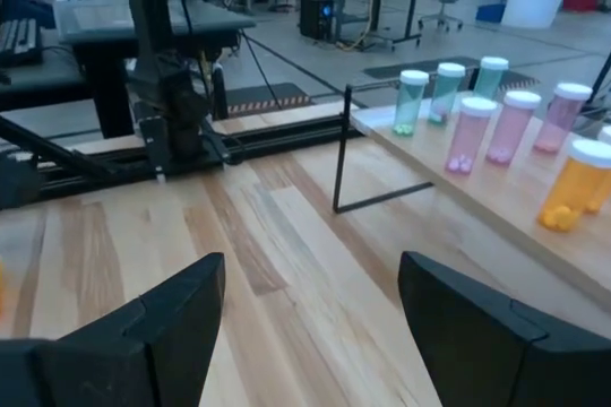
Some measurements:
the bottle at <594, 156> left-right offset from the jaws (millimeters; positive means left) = -190
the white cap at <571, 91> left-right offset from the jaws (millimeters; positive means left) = -250
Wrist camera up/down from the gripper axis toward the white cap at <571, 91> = up
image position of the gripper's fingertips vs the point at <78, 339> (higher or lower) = higher
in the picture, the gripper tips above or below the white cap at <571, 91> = below
